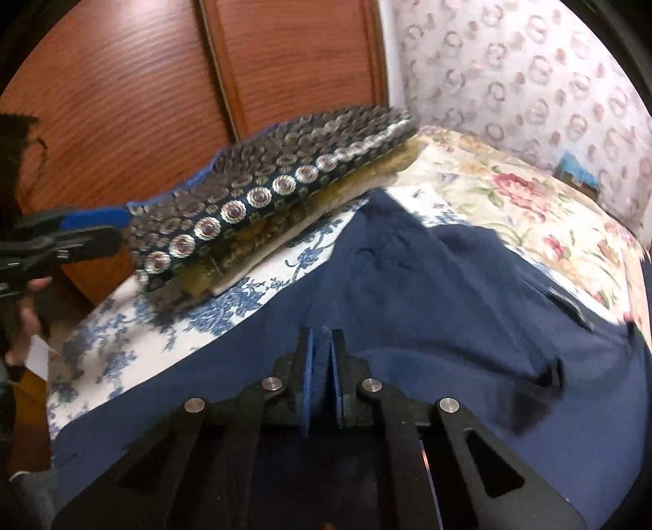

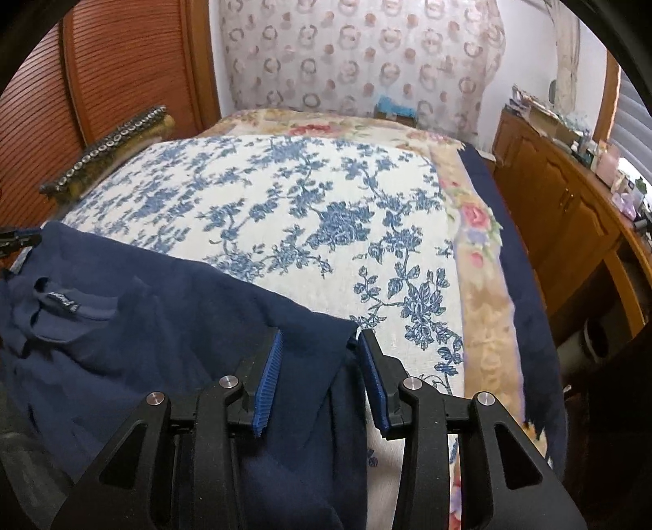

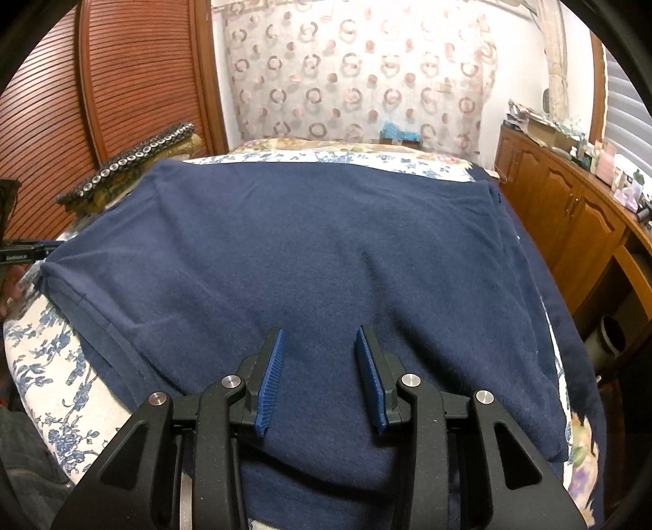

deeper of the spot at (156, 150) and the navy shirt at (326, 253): The spot at (156, 150).
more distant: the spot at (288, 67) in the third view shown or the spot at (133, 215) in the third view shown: The spot at (288, 67) in the third view shown.
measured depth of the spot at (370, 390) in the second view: 0.084 m.
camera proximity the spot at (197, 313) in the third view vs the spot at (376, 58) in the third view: The spot at (197, 313) in the third view.
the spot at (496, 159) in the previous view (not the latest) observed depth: 1.546 m.
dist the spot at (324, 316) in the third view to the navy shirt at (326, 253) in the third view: 0.056 m.
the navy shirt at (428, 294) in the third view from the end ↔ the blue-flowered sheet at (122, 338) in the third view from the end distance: 0.263 m.
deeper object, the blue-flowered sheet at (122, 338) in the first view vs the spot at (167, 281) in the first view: The blue-flowered sheet at (122, 338) in the first view.
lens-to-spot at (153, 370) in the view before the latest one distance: 0.112 m.
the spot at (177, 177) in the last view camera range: 0.318 m.
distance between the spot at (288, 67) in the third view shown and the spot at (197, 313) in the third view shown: 2.267 m.
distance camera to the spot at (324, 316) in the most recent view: 0.139 m.
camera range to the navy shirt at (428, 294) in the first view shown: 0.153 m.
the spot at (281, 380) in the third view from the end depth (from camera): 0.084 m.
